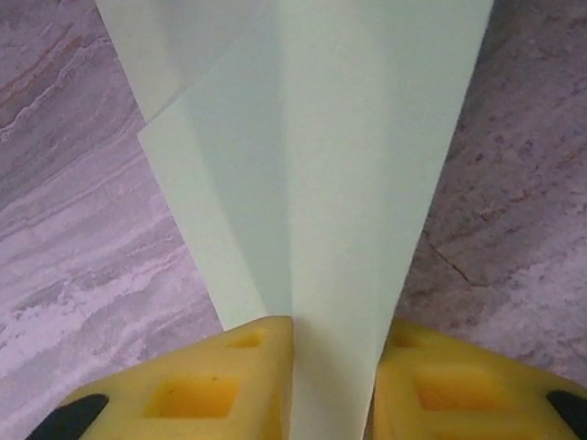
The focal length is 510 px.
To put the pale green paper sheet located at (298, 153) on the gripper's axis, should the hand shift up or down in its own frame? Up.
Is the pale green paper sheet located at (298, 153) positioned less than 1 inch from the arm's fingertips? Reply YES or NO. NO.
